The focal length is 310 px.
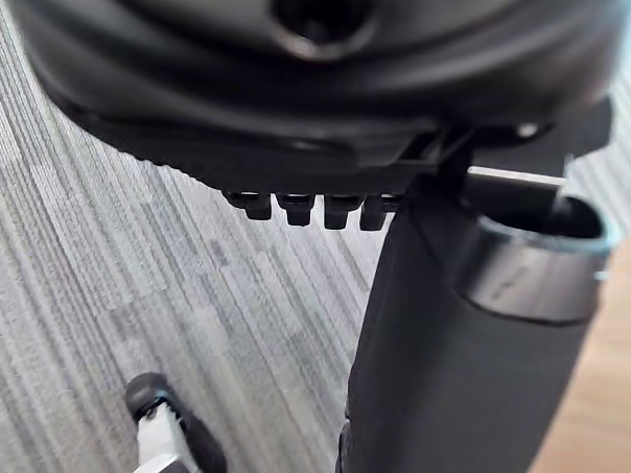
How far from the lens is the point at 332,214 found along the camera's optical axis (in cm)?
13.8

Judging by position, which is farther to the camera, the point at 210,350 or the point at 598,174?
the point at 598,174

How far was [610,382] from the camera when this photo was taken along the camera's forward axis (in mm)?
235

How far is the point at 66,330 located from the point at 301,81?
0.565 m

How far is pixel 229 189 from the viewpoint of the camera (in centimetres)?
8.5

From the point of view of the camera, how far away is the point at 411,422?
56 mm

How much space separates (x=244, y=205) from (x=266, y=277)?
0.438 metres

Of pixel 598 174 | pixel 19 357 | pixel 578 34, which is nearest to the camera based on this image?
pixel 578 34

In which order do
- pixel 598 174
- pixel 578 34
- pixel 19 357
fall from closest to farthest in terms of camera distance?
pixel 578 34 → pixel 19 357 → pixel 598 174

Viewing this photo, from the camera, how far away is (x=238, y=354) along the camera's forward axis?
1.667 ft

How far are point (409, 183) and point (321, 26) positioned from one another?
3.8 cm

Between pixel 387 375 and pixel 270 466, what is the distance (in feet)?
1.767

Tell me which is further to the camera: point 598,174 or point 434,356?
point 598,174

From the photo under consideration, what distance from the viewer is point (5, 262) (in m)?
0.453

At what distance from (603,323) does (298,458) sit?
0.463m

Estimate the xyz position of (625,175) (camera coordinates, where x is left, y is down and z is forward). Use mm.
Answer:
(-1021, -200, 1009)

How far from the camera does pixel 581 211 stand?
5.2 centimetres

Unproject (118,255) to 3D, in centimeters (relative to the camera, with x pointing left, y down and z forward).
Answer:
(31.2, 3.0, 50.0)

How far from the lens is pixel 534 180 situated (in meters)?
0.049

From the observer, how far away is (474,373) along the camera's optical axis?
0.159 feet

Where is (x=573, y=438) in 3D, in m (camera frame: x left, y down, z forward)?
(-0.235, 0.184, 0.266)

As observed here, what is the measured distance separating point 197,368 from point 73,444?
0.593 ft

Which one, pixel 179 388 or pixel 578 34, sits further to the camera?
pixel 179 388
